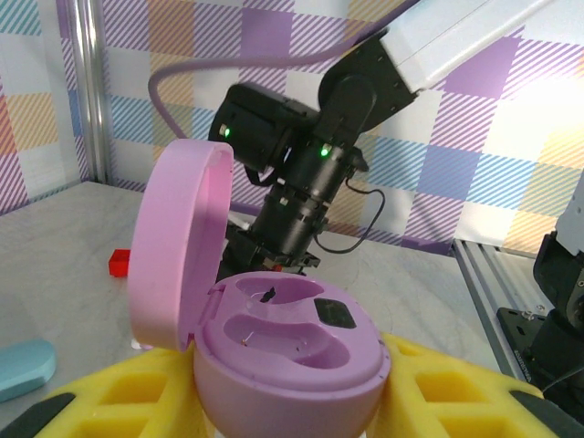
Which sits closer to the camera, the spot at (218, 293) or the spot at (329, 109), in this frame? It's the spot at (218, 293).
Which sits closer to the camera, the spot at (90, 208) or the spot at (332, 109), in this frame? It's the spot at (332, 109).
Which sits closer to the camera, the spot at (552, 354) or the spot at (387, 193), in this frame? It's the spot at (552, 354).
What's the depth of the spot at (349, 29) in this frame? It's roughly 57.9 centimeters from the lens.
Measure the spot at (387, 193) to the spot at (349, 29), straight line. Approximately 28.8 centimeters.
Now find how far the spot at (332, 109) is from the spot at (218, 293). I'd say 22.3 centimeters.
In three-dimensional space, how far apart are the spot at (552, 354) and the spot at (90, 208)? Just about 66.5 centimeters.
